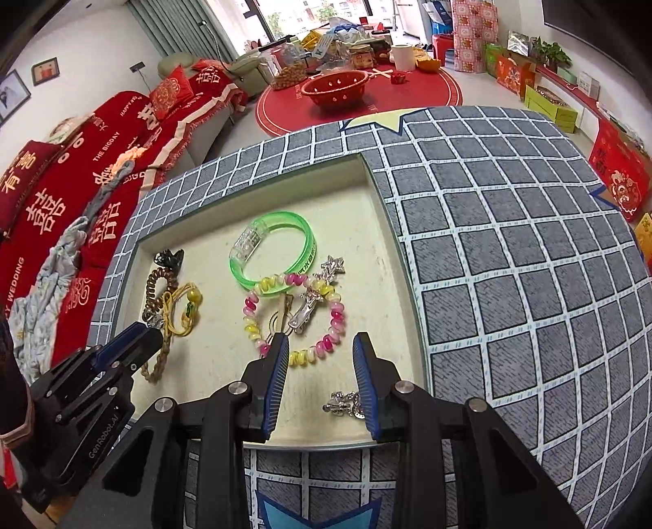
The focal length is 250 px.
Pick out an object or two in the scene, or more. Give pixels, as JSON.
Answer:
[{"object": "pink-yellow coil bracelet", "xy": [326, 346]}, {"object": "green bangle", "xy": [272, 248]}]

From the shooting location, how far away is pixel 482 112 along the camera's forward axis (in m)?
0.227

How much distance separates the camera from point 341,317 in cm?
15.8

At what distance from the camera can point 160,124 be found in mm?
1232

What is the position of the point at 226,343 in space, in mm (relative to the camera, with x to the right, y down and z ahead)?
(-73, 52, 185)

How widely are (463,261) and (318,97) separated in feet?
1.802

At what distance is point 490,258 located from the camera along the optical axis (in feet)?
0.501

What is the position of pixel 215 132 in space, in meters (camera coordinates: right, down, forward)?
(-0.734, -1.033, 1.455)

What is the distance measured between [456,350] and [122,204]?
45.52 inches

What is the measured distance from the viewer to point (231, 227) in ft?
0.811

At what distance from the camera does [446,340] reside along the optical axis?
14.1 cm

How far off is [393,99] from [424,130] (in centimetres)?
39.8

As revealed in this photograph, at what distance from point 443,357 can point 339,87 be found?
28.87 inches

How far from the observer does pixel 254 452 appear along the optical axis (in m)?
0.141

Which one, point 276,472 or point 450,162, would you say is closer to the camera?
point 276,472

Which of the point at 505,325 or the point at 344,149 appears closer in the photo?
the point at 505,325

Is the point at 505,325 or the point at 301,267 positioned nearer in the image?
the point at 505,325

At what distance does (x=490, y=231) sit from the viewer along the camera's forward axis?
6.38 inches
